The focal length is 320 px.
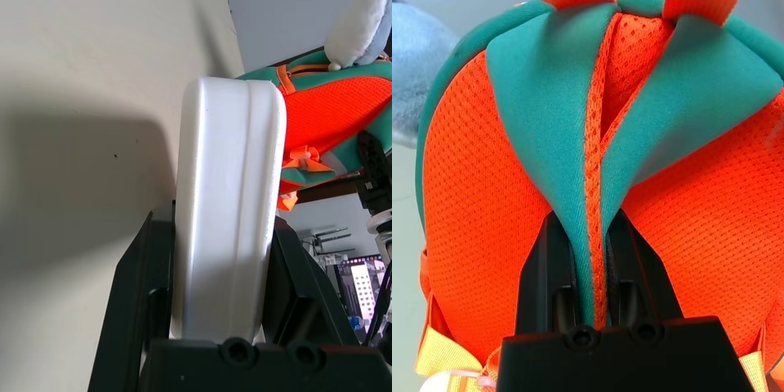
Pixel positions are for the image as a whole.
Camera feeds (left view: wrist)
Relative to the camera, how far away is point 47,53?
0.18 m

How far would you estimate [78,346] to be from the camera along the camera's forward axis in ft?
0.52

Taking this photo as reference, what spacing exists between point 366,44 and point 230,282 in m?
0.43

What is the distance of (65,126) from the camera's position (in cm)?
18.1

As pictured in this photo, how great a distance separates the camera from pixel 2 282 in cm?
13.0

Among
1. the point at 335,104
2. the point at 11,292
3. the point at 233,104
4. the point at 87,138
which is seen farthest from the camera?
the point at 335,104

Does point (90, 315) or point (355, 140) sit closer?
point (90, 315)

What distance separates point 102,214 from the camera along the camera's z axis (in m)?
0.20

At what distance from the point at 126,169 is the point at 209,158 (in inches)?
5.97

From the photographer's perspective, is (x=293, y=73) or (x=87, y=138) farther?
(x=293, y=73)

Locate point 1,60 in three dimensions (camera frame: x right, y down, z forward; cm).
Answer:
(-9.1, -6.4, 14.7)

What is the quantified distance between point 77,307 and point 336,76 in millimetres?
424

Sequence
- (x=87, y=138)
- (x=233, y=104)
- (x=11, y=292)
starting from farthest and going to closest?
(x=87, y=138) > (x=11, y=292) > (x=233, y=104)

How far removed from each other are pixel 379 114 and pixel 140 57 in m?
0.34

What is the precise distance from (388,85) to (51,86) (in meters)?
0.43

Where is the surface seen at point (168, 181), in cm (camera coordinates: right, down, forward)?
(-2.5, -1.4, 29.3)

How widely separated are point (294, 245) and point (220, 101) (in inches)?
1.94

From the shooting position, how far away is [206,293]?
0.10 m

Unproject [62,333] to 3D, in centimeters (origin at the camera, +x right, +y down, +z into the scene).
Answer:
(-6.4, 6.6, 15.0)

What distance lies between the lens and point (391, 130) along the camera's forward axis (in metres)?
0.45

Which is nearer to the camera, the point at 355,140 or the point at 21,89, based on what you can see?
the point at 21,89

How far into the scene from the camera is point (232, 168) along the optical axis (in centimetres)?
9.2

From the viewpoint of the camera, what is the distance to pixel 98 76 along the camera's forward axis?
0.22 m
